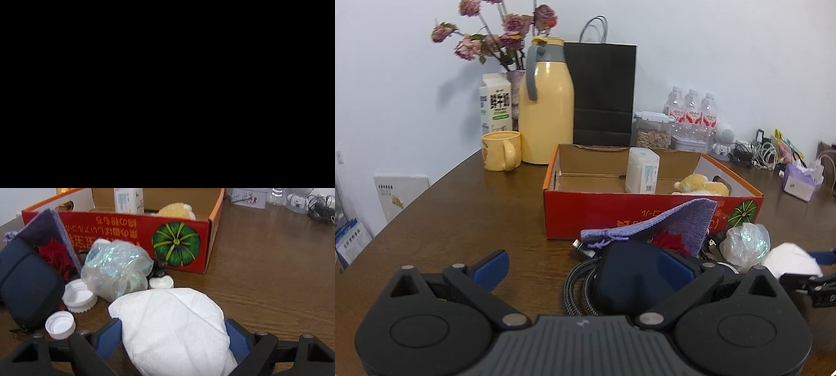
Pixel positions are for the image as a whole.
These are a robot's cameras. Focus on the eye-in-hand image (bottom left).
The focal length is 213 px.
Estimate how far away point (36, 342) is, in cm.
7.5
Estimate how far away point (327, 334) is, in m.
0.177
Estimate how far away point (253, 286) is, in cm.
25.0
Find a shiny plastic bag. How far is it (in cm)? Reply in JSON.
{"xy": [116, 268], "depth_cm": 18.5}
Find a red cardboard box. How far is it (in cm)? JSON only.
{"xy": [116, 234], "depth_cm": 27.0}
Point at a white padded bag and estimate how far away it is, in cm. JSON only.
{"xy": [173, 328], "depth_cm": 12.8}
